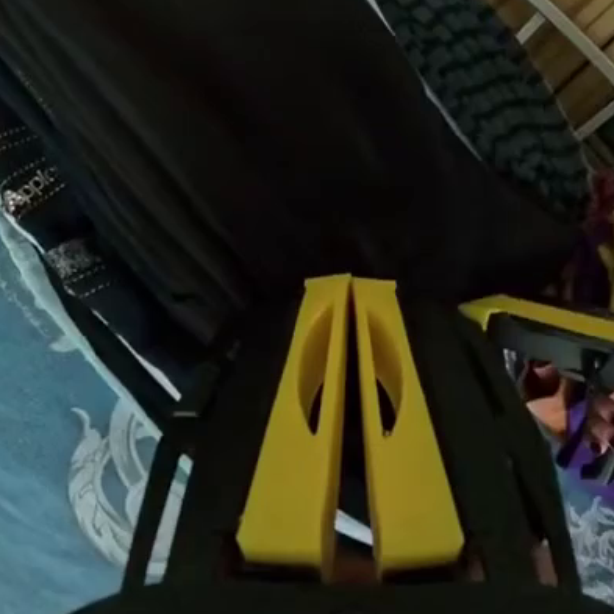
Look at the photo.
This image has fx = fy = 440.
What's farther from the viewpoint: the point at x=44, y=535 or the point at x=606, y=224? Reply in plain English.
My answer is the point at x=606, y=224.
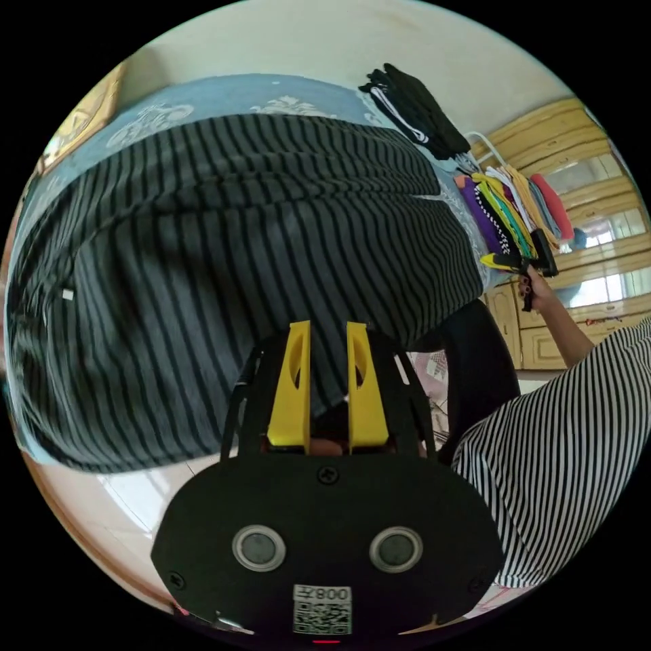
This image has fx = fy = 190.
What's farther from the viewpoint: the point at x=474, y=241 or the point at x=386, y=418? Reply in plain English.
My answer is the point at x=474, y=241.
